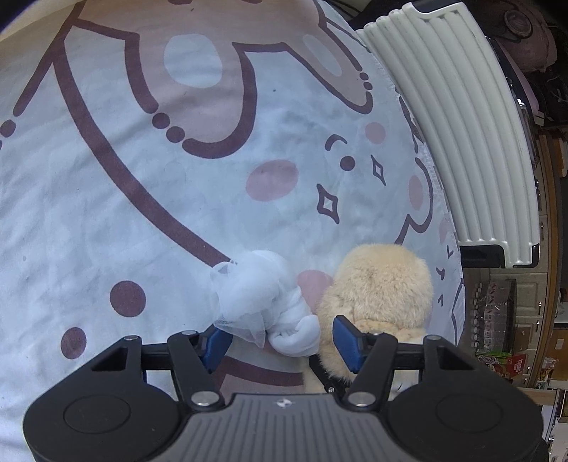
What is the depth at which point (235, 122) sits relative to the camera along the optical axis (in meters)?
0.17

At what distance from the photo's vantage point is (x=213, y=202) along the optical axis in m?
0.16

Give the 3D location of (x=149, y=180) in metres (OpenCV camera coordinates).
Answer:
(-0.079, -0.047, 0.138)

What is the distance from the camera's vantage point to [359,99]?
10.43 inches

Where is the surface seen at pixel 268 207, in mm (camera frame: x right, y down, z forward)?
(-11, -37, 185)

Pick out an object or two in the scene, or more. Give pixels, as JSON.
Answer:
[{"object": "boxes", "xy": [503, 362]}]

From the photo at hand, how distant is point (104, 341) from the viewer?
11.9 centimetres

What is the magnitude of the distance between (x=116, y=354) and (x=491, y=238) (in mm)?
520

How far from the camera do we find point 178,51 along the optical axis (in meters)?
0.14

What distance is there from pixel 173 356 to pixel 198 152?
0.13m

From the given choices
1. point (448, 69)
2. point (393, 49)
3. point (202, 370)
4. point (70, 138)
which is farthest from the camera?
point (393, 49)

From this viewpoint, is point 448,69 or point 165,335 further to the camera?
point 448,69

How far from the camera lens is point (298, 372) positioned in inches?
7.70

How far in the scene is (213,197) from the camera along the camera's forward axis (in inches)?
6.36

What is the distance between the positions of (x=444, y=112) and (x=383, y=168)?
0.539 ft

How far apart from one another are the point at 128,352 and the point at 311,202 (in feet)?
0.56

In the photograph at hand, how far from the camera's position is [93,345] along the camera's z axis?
11.5 cm

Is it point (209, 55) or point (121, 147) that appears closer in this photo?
point (121, 147)
